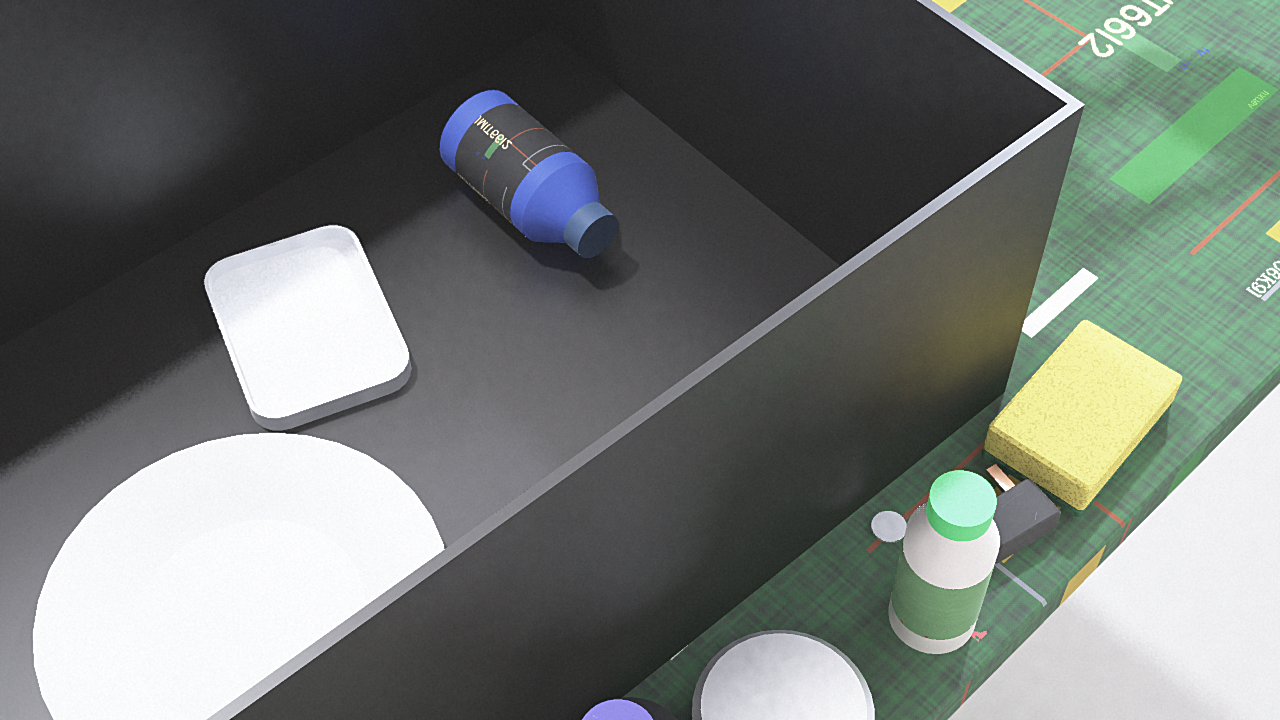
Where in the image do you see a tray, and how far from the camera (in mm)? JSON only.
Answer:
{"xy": [307, 327], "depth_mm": 958}

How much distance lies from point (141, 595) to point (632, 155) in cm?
39.5

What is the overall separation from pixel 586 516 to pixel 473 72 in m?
0.488

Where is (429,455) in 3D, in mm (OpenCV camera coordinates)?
(-113, 51, 908)

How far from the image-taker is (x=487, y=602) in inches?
26.02

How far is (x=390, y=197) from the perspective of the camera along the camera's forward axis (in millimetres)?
1021

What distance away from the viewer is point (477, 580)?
0.644m

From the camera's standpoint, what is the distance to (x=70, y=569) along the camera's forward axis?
84.8 centimetres

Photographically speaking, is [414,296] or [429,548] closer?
[429,548]

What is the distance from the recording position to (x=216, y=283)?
0.978 metres

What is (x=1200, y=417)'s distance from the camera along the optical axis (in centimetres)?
92.2

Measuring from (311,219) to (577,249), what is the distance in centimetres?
17.1

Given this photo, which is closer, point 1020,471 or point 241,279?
point 1020,471

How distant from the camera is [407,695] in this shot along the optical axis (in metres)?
0.664

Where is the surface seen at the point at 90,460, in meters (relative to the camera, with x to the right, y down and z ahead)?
(-0.295, 0.054, 0.908)

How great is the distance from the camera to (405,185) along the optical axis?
3.369 feet

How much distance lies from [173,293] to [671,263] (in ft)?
0.948

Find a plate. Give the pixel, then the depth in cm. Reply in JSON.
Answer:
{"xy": [219, 574], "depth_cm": 86.1}

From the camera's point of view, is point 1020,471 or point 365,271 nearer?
point 1020,471
